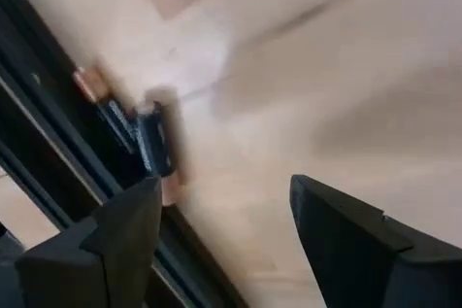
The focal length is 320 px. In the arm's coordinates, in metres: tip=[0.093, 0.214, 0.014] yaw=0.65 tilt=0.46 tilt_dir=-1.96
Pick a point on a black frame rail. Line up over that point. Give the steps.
Black frame rail: pixel (6, 123)
Spot straight below the gripper: (251, 150)
Offset right in the picture ~ -0.120 m
Offset up in the picture ~ -0.003 m
Picture right, in the arm's axes = (cos(yaw), sin(yaw)) = (cos(0.65), sin(0.65)) = (0.796, 0.605)
Picture up, in the arm's axes = (-sin(yaw), cos(yaw)) = (-0.605, 0.796)
Move = offset right * picture right + offset up * picture up = -0.120 * (0.796, 0.605) + (-0.003) * (-0.605, 0.796) = (-0.094, -0.075) m
Goal = tip + move = (0.093, 0.214) + (-0.094, -0.075) = (-0.001, 0.139) m
Length of the move = sqrt((-0.094)**2 + (-0.075)**2) = 0.120 m
Already lined up (within 0.02 m)? 0.120 >= 0.02, so no
